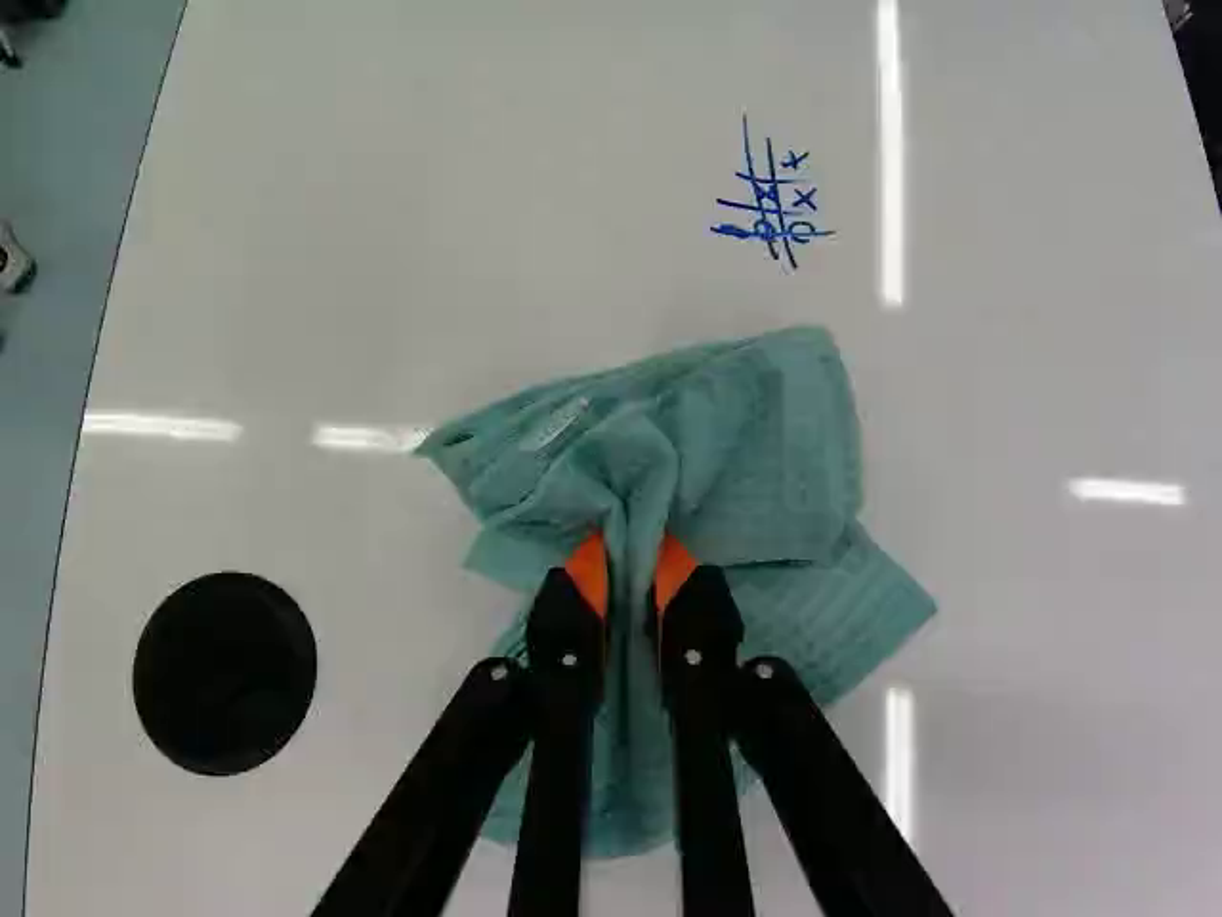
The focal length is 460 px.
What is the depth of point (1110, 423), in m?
0.22
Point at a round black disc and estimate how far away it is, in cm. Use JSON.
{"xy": [226, 658], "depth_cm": 20.9}
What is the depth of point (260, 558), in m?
0.22
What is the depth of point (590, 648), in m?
0.13
